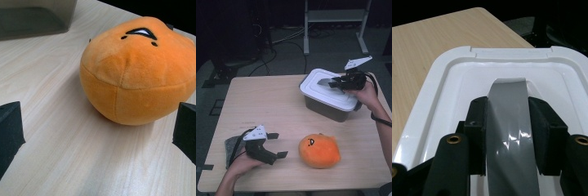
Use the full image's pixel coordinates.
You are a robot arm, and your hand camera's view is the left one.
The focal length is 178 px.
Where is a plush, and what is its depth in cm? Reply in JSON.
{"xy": [140, 69], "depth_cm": 14.1}
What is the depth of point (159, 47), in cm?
14.7
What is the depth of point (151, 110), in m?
0.156
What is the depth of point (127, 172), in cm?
17.6
